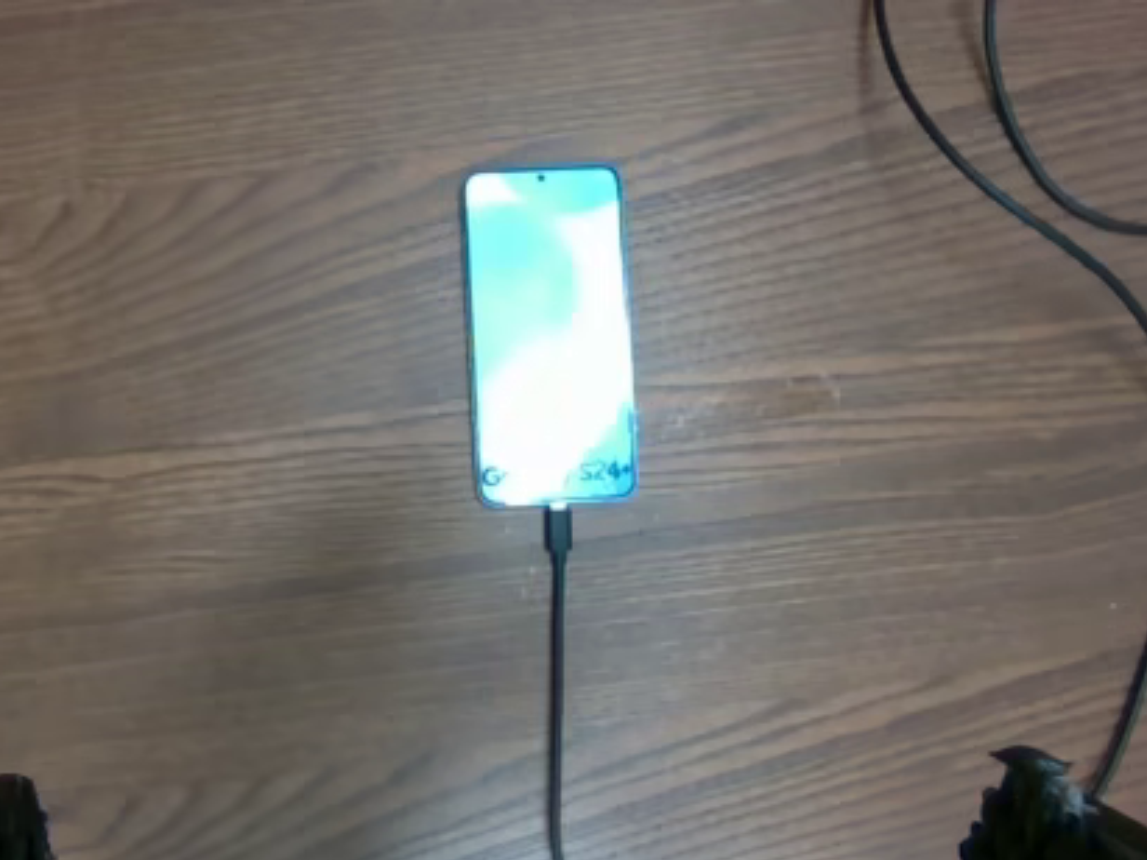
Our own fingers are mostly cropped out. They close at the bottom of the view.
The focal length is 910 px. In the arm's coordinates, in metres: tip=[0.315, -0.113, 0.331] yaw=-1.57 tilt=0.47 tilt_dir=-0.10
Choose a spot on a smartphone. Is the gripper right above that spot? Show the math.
Smartphone: at (548, 275)
Spot straight below the gripper: (444, 584)
Error right in the picture ≈ 0.047 m
Error up in the picture ≈ 0.145 m
Picture right, in the arm's axes = (cos(yaw), sin(yaw)) = (cos(-1.57), sin(-1.57)) = (0.001, -1.000)
Picture up, in the arm's axes = (-sin(yaw), cos(yaw)) = (1.000, 0.001)
Move = error right × picture right + error up × picture up = 0.047 × (0.001, -1.000) + 0.145 × (1.000, 0.001) = (0.145, -0.047) m
Goal = tip + move = (0.315, -0.113) + (0.145, -0.047) = (0.460, -0.160) m
Length of the move = √(0.145² + (-0.047)²) = 0.152 m
Lined up (within 0.02 m)? 0.152 ≥ 0.02, so no
